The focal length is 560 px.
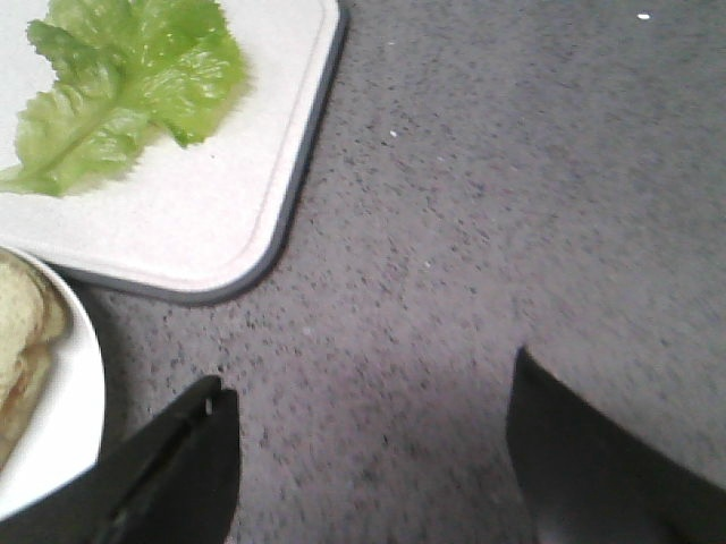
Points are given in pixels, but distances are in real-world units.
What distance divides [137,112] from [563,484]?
0.298 metres

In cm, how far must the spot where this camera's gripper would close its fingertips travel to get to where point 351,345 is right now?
16.0

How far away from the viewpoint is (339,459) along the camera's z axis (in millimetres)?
253

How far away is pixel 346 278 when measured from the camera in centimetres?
29.2

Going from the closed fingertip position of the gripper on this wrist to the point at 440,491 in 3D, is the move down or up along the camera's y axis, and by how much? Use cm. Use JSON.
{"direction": "down", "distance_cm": 7.1}

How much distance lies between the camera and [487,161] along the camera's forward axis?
32.8 centimetres

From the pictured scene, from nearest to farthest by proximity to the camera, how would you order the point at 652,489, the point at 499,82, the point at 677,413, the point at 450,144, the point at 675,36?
1. the point at 652,489
2. the point at 677,413
3. the point at 450,144
4. the point at 499,82
5. the point at 675,36

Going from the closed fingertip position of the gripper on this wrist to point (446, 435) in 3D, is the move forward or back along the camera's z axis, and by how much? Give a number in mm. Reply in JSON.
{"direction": "forward", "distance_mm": 142}

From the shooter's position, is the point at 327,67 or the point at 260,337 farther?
the point at 327,67

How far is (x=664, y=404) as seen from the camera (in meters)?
0.269

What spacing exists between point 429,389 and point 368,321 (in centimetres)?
4.5

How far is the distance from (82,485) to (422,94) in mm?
314

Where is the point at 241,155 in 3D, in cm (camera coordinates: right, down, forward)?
(-6.7, -5.8, 31.6)

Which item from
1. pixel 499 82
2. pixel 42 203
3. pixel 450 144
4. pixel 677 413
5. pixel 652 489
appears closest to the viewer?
pixel 652 489

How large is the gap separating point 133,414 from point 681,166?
327 mm

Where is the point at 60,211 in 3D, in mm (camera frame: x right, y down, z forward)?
(-157, -25, 295)

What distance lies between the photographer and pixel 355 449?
0.255 metres

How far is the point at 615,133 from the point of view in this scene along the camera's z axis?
341mm

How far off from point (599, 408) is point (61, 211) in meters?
0.288

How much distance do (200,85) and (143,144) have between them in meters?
0.046

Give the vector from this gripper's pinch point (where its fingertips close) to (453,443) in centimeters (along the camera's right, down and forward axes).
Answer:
(4.0, 5.3, 14.1)

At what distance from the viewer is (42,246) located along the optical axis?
285 millimetres

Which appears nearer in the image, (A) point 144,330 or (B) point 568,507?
(B) point 568,507

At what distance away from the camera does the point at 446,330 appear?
28.1cm

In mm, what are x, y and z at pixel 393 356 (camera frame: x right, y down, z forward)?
(16, 48, 274)

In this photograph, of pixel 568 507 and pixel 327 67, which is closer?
pixel 568 507

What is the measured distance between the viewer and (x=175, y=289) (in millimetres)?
277
